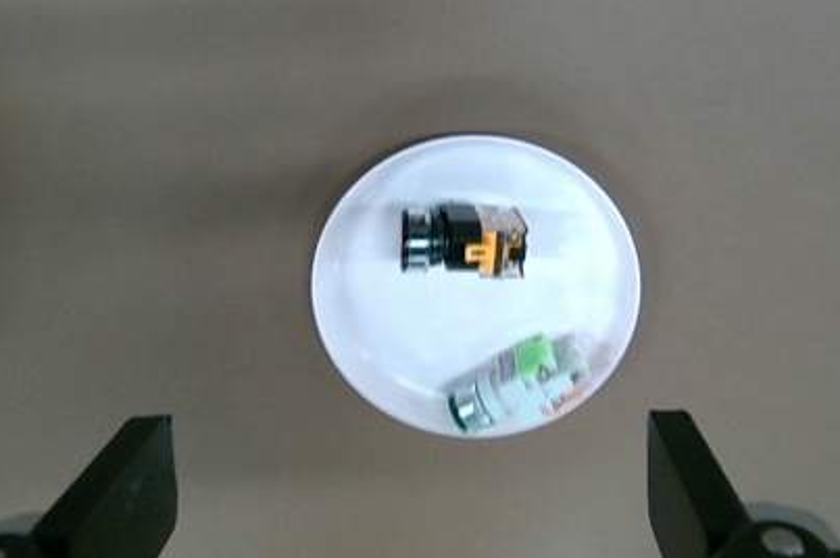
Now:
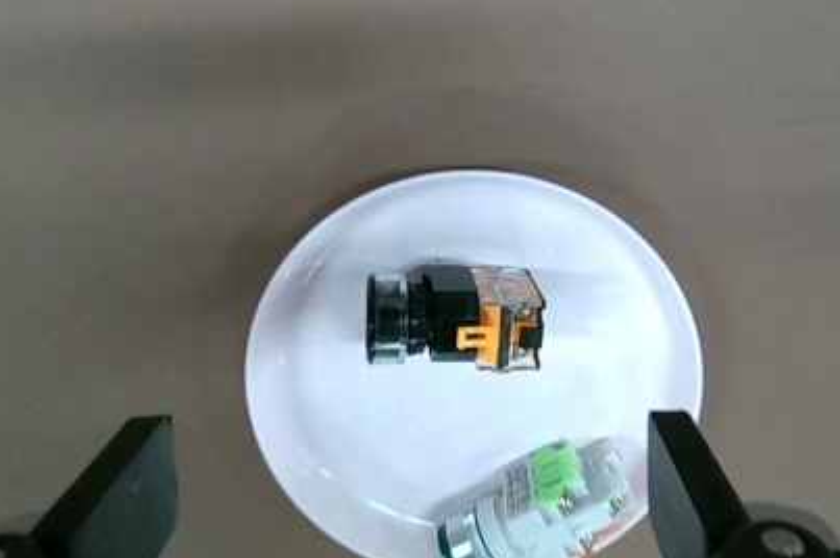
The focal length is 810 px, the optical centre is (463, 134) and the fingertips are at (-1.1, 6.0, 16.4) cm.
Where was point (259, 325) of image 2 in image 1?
[322, 247]
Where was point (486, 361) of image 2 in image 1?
[485, 270]
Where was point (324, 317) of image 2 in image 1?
[369, 240]
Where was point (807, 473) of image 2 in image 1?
[718, 360]
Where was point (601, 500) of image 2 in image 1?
[566, 372]
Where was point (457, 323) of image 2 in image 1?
[465, 243]
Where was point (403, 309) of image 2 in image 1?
[427, 234]
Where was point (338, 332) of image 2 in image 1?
[379, 251]
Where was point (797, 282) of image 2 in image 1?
[711, 220]
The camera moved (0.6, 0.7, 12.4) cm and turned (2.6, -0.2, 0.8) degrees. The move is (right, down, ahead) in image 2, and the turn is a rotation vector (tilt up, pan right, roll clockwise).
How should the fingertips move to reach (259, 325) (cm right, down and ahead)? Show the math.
Match in image 1: (322, 247)
Lens distortion: small
With the camera's turn undone = (322, 247) rotated by (-2.6, 0.2, -0.8) degrees = (326, 287)
Disparity in x = 326 − 259 = 67 px
Pixels from centre = 326 − 463 = -137 px
Depth = (focal length × move right − pixels from centre × move ahead) / disparity = (810 × 0.6 − (-137) × 12.4) / 67 = (486 − (-1698.8)) / 67 = 2184.8 / 67 = 32.6 cm
Right of the camera = (x − centre x) × depth / focal length = (259 − 463) × 32.6 / 810 = -8.2 cm
Down from the camera = (y − centre y) × depth / focal length = (325 − 134) × 32.6 / 810 = 7.7 cm
Offset = (right, down, depth) − fingertips = (-8.2, 7.7, 32.6) − (-1.1, 6.0, 16.4) = (-7.1, 1.7, 16.2) cm
Is that point where the fingertips would close? no
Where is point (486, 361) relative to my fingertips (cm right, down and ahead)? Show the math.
Match in image 1: (485, 270)
Lens distortion: small
With the camera's turn undone = (485, 270) rotated by (-2.6, 0.2, -0.8) degrees = (490, 308)
Disparity in y = 308 − 361 = -53 px
Pixels from centre = 308 − 134 = 174 px
Depth = (focal length × move down − pixels from centre × move ahead) / disparity = (810 × 0.7 − 174 × 12.4) / (-53) = (567 − 2157.6) / (-53) = -1590.6 / (-53) = 30.0 cm
Right of the camera = (x − centre x) × depth / focal length = (486 − 463) × 30.0 / 810 = 0.9 cm
Down from the camera = (y − centre y) × depth / focal length = (361 − 134) × 30.0 / 810 = 8.4 cm
Offset = (right, down, depth) − fingertips = (0.9, 8.4, 30.0) − (-1.1, 6.0, 16.4) = (2.0, 2.4, 13.6) cm
Is that point where the fingertips would close? no
